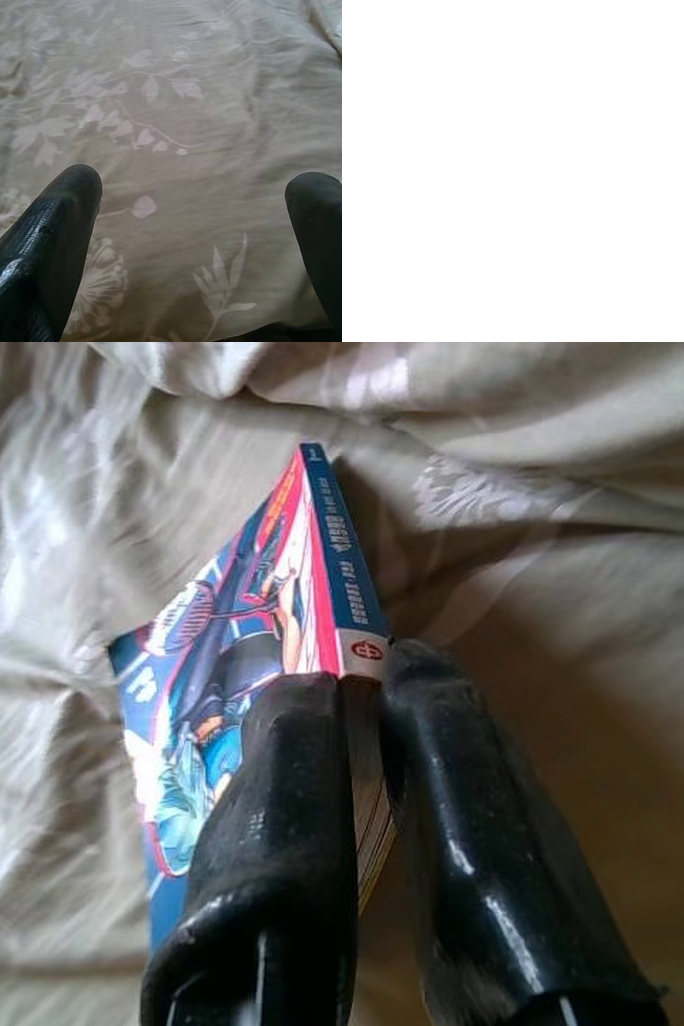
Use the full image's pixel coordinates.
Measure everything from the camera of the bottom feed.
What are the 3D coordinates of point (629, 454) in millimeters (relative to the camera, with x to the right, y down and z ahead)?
(65, -52, 125)

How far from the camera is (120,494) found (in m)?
0.368

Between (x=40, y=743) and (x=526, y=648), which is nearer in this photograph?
(x=526, y=648)

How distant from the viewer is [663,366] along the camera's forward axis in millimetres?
108

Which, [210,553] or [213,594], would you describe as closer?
[213,594]

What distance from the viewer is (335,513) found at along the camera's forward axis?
7.12 inches

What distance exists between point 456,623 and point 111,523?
265 mm

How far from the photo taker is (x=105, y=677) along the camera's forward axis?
0.970ft

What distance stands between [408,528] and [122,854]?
0.600 ft

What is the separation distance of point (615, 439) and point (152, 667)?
0.213 m

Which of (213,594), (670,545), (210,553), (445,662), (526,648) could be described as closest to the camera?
(445,662)

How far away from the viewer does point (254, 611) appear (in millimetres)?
211

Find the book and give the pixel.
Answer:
[247, 686]

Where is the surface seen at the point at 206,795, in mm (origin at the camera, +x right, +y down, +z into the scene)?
(-48, 39, 200)

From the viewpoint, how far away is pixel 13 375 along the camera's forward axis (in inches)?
21.44

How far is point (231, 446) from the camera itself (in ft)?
1.014

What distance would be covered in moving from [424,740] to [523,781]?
1.2 centimetres

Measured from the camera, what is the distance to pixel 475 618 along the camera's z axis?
0.607ft
